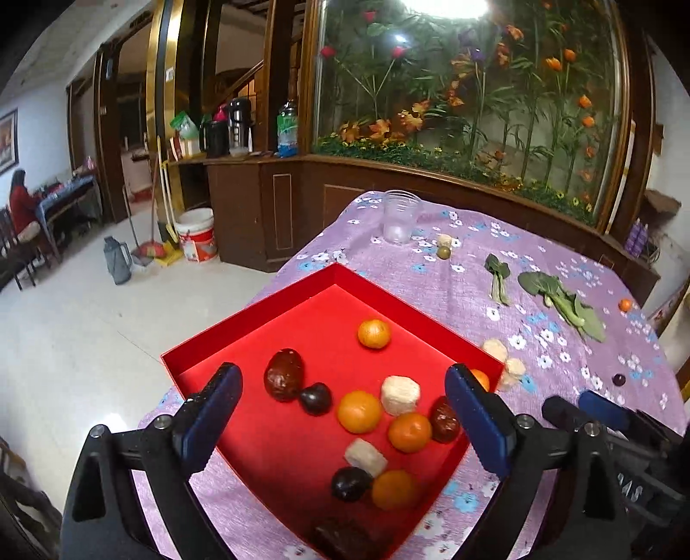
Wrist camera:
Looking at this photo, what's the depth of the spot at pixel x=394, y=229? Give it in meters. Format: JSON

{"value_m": 0.472}

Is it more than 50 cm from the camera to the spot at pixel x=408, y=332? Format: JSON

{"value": false}

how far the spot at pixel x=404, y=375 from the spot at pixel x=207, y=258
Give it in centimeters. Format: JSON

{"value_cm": 184.6}

